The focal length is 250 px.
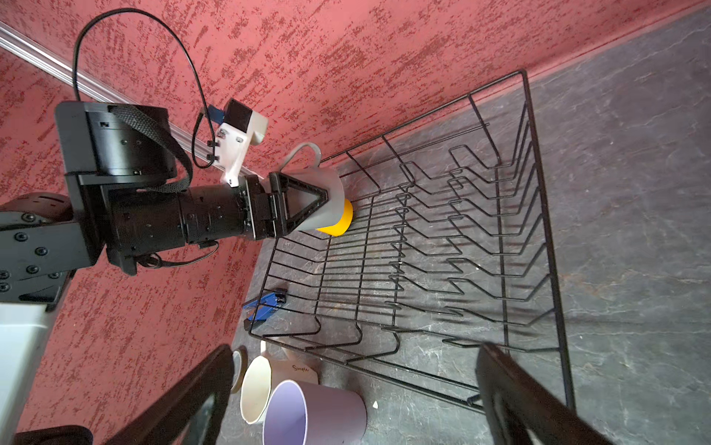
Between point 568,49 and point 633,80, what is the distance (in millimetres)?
106

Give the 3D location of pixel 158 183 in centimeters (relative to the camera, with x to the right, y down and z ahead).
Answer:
(-17.1, -2.7, 22.1)

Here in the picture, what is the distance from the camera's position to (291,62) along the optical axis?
46.8 cm

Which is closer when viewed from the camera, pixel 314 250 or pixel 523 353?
pixel 523 353

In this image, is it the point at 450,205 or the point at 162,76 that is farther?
the point at 162,76

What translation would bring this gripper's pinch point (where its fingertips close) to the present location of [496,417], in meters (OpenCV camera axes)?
(0.048, 0.010, -0.014)

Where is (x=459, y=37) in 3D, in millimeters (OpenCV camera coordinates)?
(167, -259, 385)

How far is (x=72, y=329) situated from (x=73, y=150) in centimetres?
58.8

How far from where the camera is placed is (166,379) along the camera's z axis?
2.105ft

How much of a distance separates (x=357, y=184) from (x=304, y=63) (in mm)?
256

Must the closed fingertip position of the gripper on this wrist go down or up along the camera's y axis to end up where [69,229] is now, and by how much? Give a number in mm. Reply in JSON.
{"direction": "up", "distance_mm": 42}

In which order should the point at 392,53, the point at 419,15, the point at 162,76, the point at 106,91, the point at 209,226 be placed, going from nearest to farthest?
the point at 209,226, the point at 419,15, the point at 392,53, the point at 162,76, the point at 106,91

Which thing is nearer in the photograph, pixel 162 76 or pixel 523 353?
pixel 523 353

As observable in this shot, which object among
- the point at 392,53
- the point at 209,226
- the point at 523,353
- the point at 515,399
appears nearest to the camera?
the point at 515,399

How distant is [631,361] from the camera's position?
0.229 metres

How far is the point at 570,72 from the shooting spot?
1.192 feet

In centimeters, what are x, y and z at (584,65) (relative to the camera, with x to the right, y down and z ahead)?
(33.2, -20.0, 35.4)

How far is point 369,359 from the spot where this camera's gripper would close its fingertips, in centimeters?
27.9

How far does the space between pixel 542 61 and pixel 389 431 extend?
0.568 metres

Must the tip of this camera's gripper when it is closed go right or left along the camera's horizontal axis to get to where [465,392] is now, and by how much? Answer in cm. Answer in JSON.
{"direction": "right", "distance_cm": 14.0}

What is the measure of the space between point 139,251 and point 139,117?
10.6 centimetres

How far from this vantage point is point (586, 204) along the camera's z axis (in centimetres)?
29.4

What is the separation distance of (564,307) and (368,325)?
10.59 inches

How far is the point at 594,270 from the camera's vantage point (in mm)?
268

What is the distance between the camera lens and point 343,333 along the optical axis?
457 millimetres

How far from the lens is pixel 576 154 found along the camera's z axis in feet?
1.049

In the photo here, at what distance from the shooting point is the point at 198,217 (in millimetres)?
244
